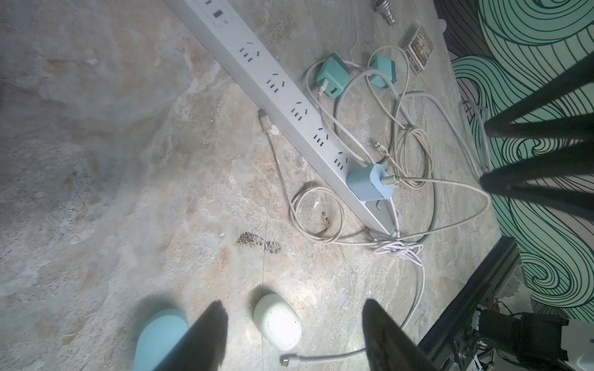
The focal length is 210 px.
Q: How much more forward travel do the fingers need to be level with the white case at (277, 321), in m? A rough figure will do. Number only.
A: 0.08
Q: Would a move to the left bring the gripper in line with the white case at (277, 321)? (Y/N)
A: Y
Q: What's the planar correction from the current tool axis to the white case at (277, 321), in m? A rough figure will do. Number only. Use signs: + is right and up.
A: (-0.02, -0.14)
